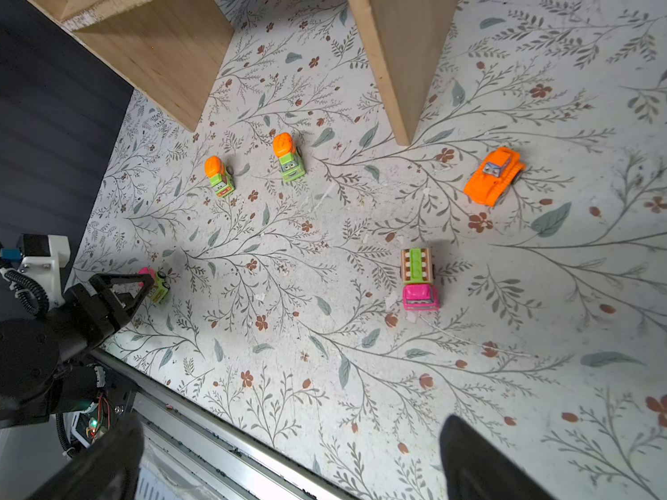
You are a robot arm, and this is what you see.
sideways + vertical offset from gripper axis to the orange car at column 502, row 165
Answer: Move 17.5 centimeters right and 4.2 centimeters up.
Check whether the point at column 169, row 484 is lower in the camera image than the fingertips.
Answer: Yes.
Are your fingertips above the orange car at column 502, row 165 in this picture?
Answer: No.
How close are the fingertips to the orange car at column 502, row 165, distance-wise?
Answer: About 26.1 centimeters from the orange car at column 502, row 165.
